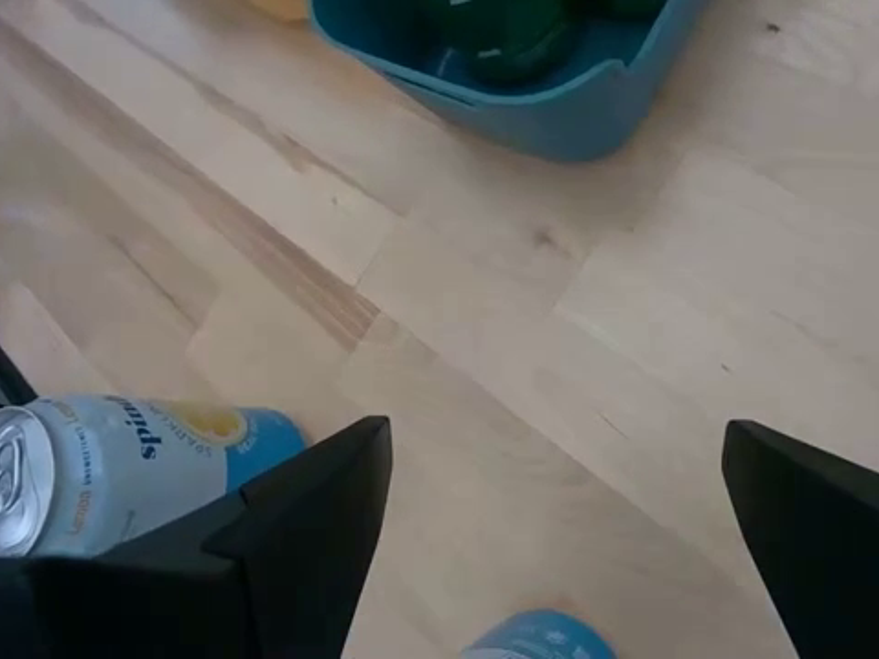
### After a 12 centimeters push forward along its pointing axis, is the end effector still shy of the blue-bodied can near 85,467? Answer yes or no.
No.

### For alignment with the blue-bodied can near 85,467, what lateral step should the arm take? (Unit: centimeters)
14.9 centimeters left.

### in my own camera frame should I move up or down so I'm pointing straight at the blue-bodied can near 85,467
Down.

